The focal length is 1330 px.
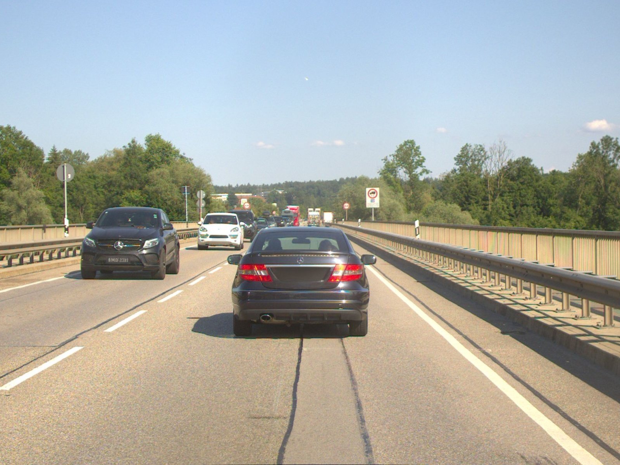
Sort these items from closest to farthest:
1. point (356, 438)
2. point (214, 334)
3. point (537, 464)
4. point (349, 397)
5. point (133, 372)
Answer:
point (537, 464) → point (356, 438) → point (349, 397) → point (133, 372) → point (214, 334)

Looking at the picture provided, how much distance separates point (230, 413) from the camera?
406 inches

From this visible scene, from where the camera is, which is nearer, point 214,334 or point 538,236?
point 214,334

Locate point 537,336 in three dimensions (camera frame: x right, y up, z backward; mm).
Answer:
(2939, -1329, -17153)

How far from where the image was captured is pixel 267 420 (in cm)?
1001

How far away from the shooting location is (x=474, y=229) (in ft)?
134

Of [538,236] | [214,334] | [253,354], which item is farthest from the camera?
[538,236]

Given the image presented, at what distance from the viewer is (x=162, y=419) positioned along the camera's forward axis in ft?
32.9

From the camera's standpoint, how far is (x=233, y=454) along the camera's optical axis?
850 cm

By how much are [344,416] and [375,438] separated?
43.9 inches

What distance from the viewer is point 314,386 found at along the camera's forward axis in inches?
474

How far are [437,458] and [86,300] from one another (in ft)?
51.3

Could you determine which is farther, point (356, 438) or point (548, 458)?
point (356, 438)

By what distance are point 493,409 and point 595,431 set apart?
1199mm

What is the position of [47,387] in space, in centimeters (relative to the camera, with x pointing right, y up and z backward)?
(-231, -136, -1169)

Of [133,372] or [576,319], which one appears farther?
[576,319]

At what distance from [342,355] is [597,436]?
562 cm

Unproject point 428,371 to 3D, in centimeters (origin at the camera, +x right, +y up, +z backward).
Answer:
(118, -138, -1326)

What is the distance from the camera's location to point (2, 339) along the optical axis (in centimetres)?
1614

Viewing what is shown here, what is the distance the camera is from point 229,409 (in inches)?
415

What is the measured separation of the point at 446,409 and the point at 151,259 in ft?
69.1

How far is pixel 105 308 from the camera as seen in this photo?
21.4 m

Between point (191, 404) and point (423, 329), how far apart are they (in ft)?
25.0
